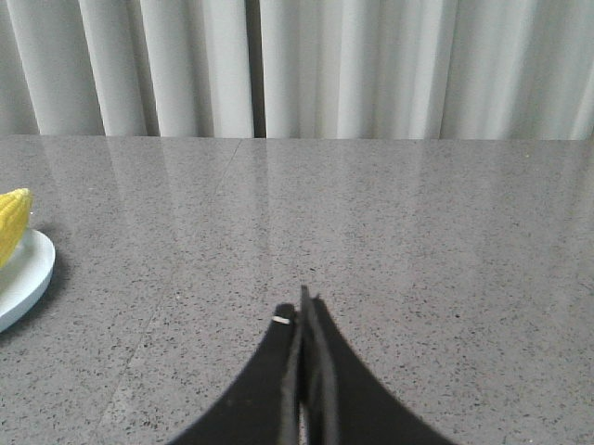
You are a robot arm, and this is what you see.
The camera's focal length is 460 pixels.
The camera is 24 cm above the tabletop.
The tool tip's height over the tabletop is 16 cm.
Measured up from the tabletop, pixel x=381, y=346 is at 0 cm.
